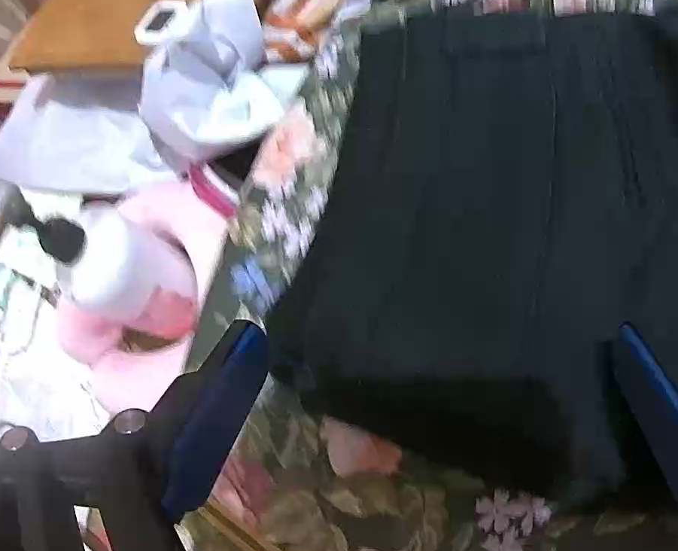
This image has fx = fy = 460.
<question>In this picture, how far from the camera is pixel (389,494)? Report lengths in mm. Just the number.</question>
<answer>138</answer>
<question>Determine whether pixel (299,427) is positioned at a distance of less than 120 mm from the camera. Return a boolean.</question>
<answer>false</answer>
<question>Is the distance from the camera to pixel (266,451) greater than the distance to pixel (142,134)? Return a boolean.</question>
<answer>false</answer>
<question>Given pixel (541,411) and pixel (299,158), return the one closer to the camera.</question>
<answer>pixel (541,411)</answer>
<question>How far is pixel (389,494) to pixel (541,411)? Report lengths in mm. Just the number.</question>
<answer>57</answer>
